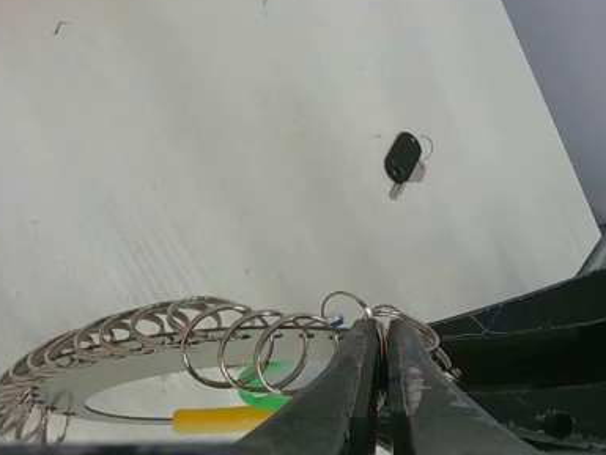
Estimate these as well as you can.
**Question:** Camera-to-point at [266, 8] range?
(1) 17.7cm (2) 8.2cm (3) 83.4cm (4) 38.5cm
**Answer:** (4) 38.5cm

**Question:** I want to know how far the point at [117, 115] is from the camera.
(1) 14.8cm (2) 20.8cm (3) 29.4cm
**Answer:** (3) 29.4cm

**Question:** the point at [564, 266] or the point at [332, 249] nearer to camera
(1) the point at [564, 266] (2) the point at [332, 249]
**Answer:** (2) the point at [332, 249]

**Question:** How far is the point at [523, 151] from me, looking through this camera?
(1) 129.2cm (2) 86.9cm (3) 58.4cm (4) 192.0cm
**Answer:** (3) 58.4cm

